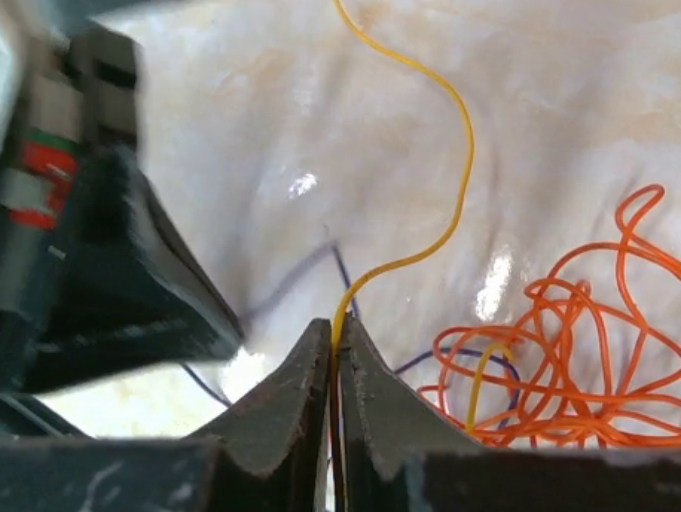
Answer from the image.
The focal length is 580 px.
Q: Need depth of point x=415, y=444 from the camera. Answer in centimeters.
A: 7.4
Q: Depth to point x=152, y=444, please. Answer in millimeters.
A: 35
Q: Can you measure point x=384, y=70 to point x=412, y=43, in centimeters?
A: 1.4
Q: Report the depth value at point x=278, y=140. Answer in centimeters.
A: 23.5
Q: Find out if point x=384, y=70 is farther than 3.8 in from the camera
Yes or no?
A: Yes.
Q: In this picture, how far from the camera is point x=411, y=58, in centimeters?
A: 21.5
